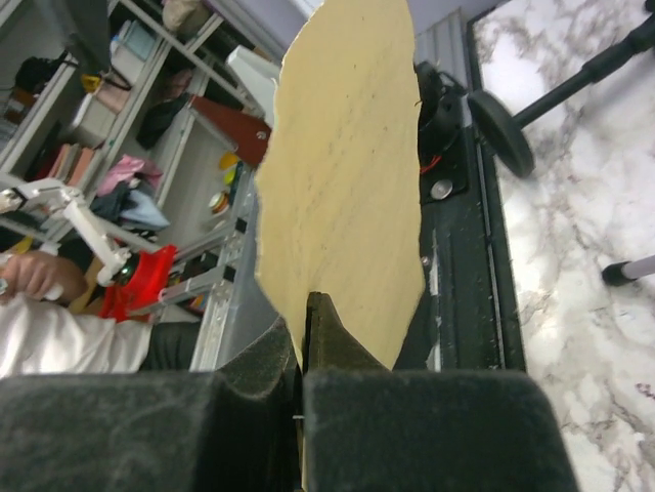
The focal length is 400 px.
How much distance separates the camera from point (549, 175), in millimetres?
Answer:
Point (549, 175) sits about 440 millimetres away.
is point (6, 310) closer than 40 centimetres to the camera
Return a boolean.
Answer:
False
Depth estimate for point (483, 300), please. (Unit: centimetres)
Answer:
43.0 centimetres from the camera.
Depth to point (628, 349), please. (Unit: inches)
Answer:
It's roughly 12.8 inches from the lens.
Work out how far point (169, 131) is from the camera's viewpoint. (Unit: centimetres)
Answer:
Estimated at 257.2 centimetres.
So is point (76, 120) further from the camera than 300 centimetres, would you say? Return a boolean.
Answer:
False
